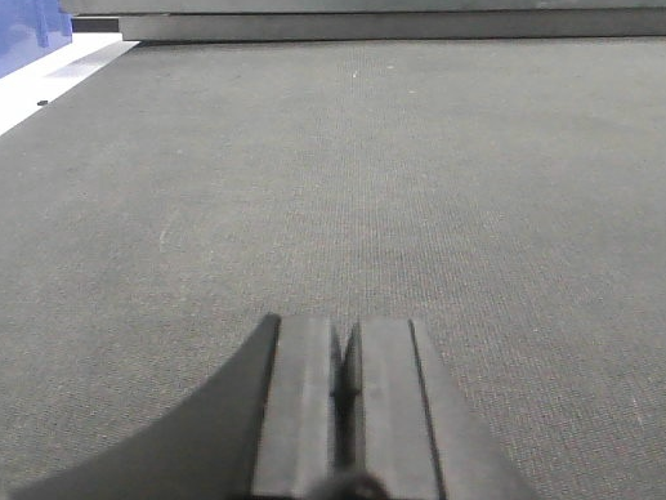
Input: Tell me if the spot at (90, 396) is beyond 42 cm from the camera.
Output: no
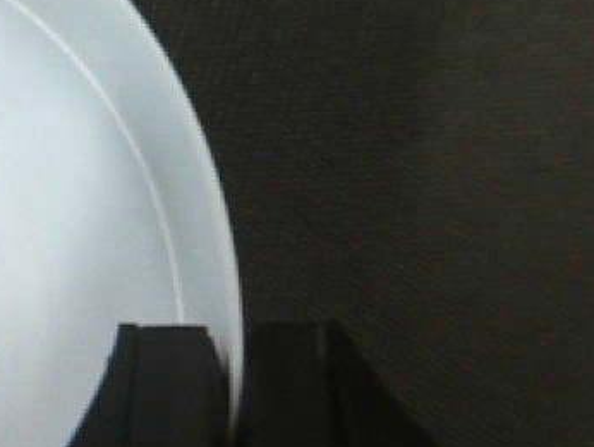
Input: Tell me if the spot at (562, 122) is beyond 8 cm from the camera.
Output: yes
